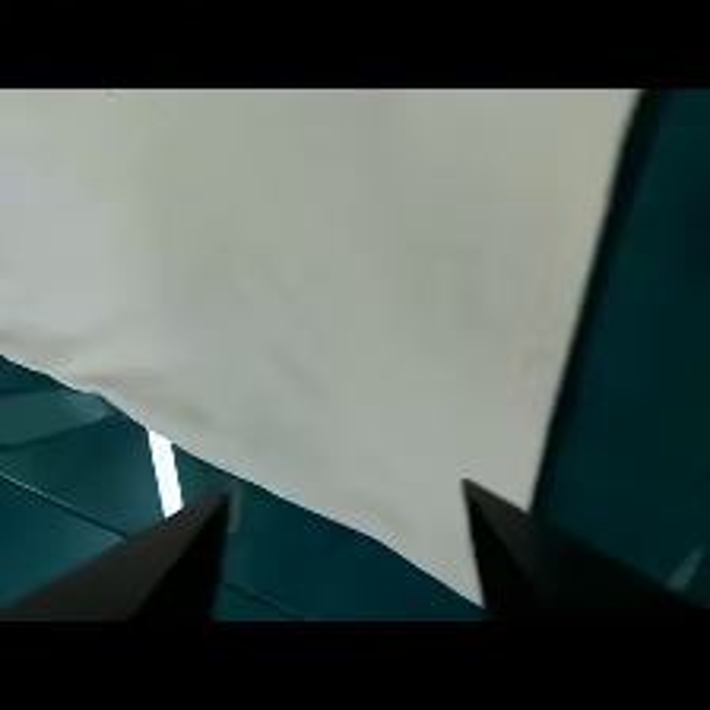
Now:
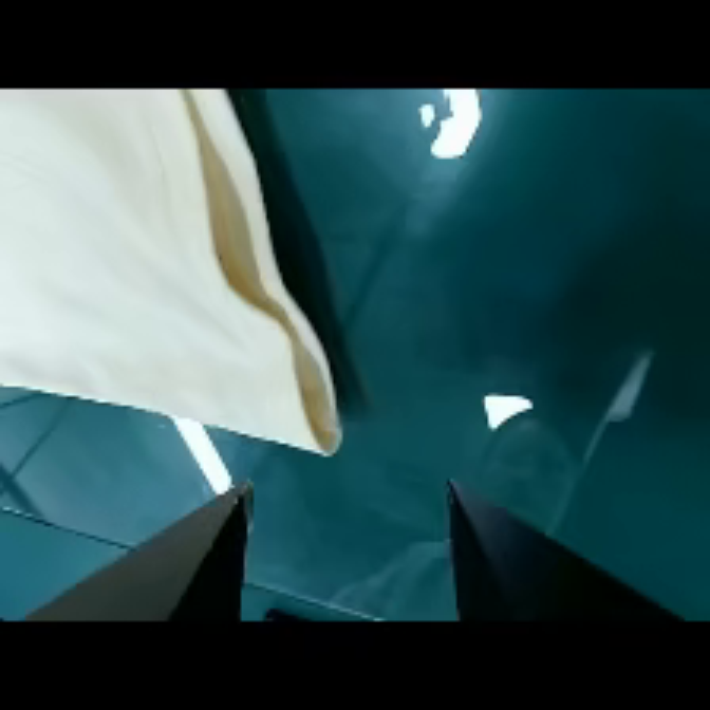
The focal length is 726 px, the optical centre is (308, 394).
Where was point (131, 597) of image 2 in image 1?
on the gripper
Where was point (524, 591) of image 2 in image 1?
on the gripper
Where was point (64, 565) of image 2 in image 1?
hidden
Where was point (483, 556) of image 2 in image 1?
on the gripper
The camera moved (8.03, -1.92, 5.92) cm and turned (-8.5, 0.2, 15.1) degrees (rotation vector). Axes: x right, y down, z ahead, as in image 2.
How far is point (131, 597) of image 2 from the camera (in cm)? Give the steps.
In image 1: it moves with the camera, so can't triangulate
Estimated depth ≈ 10.8 cm
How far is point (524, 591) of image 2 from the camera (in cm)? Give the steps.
In image 1: it moves with the camera, so can't triangulate
Estimated depth ≈ 12.9 cm
